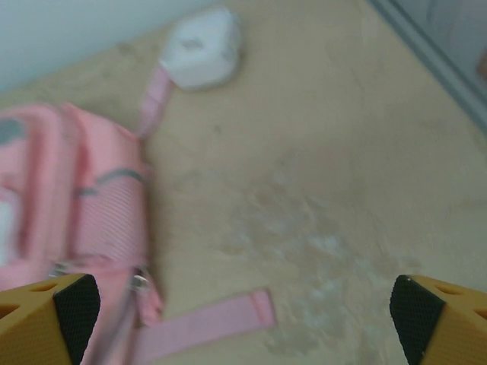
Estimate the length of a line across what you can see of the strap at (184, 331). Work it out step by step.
Actual size ≈ 11.6 cm
Opposite edges: (135, 346), (272, 306)
Apparent size = √((272 − 135)² + (346 − 306)²) = 143 px
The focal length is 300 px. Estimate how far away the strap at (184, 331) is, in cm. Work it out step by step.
Distance from the camera = focal length × actual size / apparent size = 300 × 11.6 / 143 = 24.3 cm
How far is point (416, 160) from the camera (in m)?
0.252
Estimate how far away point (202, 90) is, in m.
0.367
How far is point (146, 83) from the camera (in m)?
0.405
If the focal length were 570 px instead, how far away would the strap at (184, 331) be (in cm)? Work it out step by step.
Distance from the camera = focal length × actual size / apparent size = 570 × 11.6 / 143 = 46.2 cm
